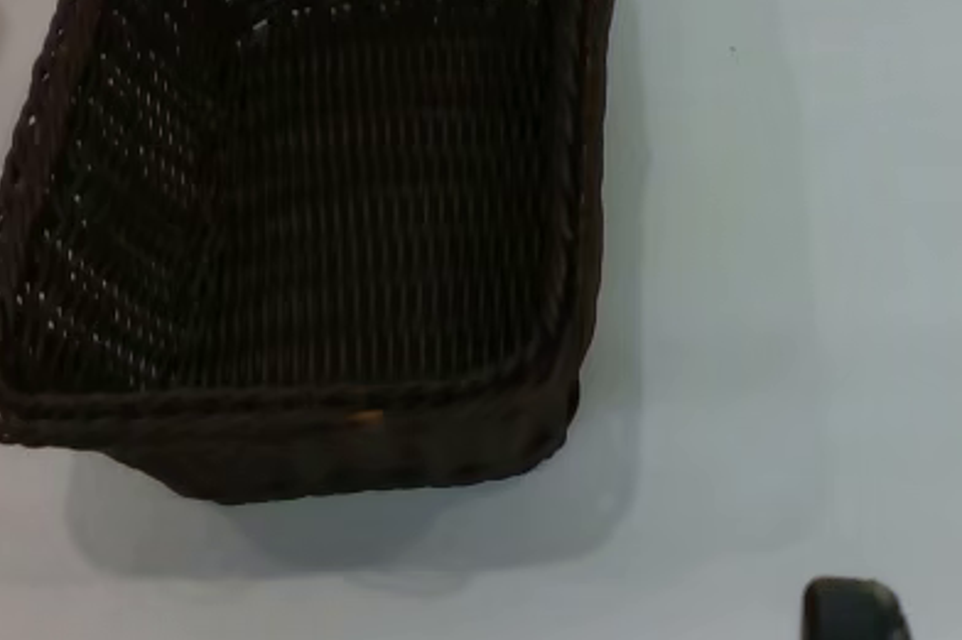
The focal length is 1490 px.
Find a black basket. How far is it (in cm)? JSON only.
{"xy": [317, 410], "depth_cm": 42.1}
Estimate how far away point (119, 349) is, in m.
0.499
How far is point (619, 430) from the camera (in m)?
0.520
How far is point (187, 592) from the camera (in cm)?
49.2
